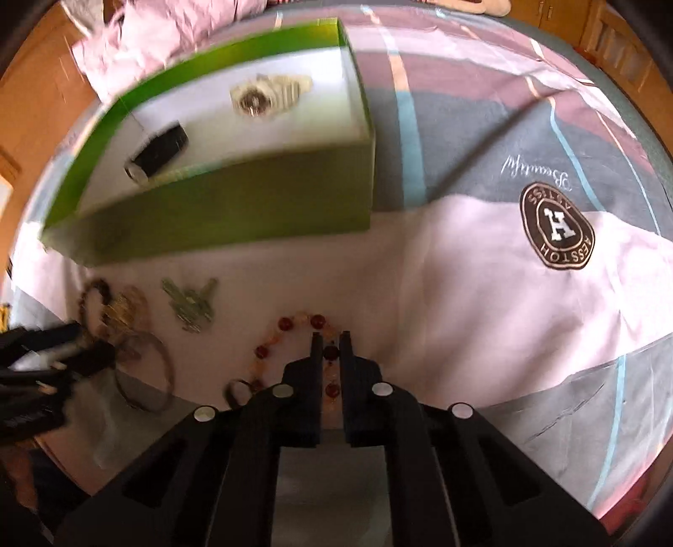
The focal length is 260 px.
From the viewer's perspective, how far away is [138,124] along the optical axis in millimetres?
228

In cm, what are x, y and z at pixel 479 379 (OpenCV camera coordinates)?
(8.3, 5.9, 12.0)

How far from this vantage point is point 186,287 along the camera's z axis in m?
0.157

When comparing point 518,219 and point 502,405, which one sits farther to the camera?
point 518,219

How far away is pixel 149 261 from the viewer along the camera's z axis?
0.167 m

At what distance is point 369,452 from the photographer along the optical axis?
114 millimetres

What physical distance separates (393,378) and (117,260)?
0.760 ft

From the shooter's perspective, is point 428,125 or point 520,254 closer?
point 520,254

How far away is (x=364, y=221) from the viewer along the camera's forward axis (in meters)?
0.144

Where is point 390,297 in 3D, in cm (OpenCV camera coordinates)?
(3.2, 1.3, 14.2)

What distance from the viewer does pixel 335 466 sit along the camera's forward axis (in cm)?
11.2

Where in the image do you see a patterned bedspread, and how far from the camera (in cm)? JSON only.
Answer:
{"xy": [484, 274], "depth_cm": 14.1}

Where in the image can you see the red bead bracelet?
(286, 324)

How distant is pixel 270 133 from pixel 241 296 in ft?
0.474

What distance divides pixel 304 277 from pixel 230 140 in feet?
0.509

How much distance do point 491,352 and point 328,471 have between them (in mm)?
114

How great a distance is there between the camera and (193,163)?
0.198 meters

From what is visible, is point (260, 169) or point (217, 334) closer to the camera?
point (260, 169)

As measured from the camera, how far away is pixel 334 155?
3.74 inches
